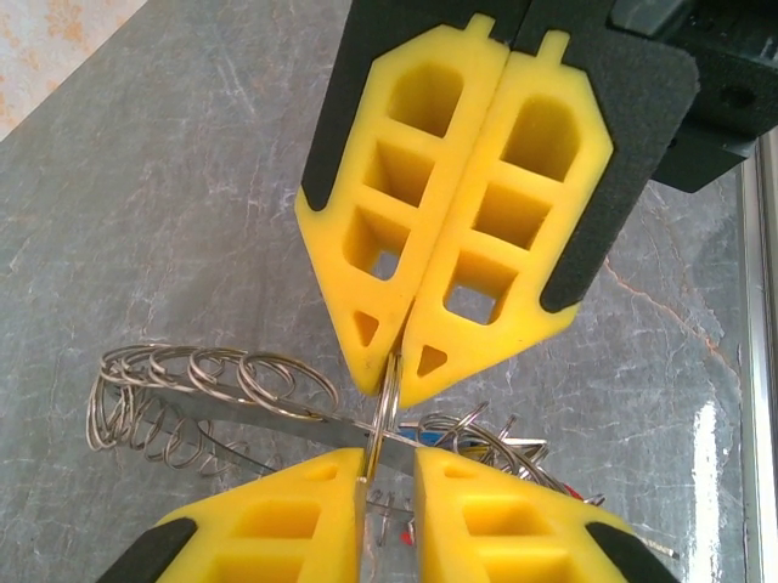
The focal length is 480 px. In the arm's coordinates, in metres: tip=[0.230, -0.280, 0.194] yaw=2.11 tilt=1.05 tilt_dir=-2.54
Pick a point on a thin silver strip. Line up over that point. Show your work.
Thin silver strip: at (757, 170)
Where the gripper would land: (438, 557)
Gap right in the image ≈ 0.241 m
Gap up in the image ≈ 0.233 m
Image right, in the arm's axes = (cos(yaw), sin(yaw)) = (cos(2.11), sin(2.11)) = (-0.513, 0.858)
Image up, in the arm's axes = (-sin(yaw), cos(yaw)) = (-0.858, -0.513)
Move = gap right × image right + gap up × image up = 0.241 × (-0.513, 0.858) + 0.233 × (-0.858, -0.513) = (-0.324, 0.087) m
Target = tip + move = (0.230, -0.280) + (-0.324, 0.087) = (-0.094, -0.193) m
Length of the move = √((-0.324)² + 0.087²) = 0.335 m
Lined up before the move (within 0.02 m)? 0.335 ≥ 0.02, so no
